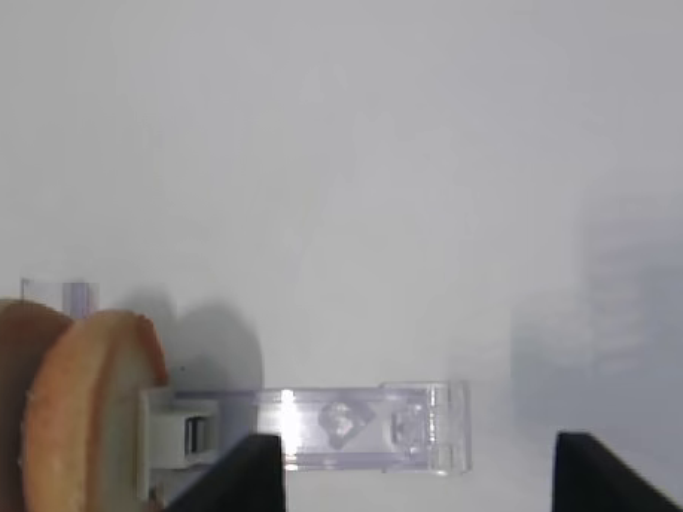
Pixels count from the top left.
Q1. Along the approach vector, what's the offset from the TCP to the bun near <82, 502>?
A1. around 87 mm

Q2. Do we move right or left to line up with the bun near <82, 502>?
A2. left

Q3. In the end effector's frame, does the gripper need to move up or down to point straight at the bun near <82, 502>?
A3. down

